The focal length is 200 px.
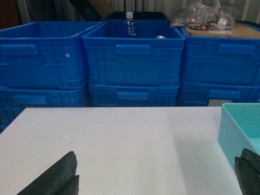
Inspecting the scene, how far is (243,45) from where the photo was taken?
59.0 centimetres

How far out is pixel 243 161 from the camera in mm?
89

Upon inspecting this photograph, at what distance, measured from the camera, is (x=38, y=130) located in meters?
0.535

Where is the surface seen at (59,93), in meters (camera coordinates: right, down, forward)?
(-0.220, -0.012, 0.631)

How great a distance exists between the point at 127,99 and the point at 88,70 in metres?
0.166

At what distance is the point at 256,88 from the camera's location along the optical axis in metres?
0.649

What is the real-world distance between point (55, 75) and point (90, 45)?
0.459 ft

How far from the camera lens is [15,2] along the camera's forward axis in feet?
3.105

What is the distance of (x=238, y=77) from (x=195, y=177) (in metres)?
0.424

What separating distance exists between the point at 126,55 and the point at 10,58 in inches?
13.40

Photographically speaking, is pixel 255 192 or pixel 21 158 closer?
pixel 255 192

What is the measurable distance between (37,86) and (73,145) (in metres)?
0.265

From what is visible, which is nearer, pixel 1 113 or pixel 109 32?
pixel 1 113

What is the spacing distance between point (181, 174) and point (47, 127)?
376 mm

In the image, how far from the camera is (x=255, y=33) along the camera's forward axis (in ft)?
2.352

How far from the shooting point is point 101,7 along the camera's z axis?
1475 mm

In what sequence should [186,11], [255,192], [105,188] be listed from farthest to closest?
[186,11] > [105,188] > [255,192]

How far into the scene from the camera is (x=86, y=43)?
60.4 centimetres

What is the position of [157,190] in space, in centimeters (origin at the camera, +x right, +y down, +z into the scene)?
(5.0, 17.3, 35.4)

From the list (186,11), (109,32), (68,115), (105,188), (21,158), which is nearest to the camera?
(105,188)

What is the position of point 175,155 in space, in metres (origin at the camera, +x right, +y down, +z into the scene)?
(0.103, 0.132, 0.434)

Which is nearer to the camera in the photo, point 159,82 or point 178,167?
point 178,167

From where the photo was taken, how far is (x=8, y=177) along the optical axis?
398 mm
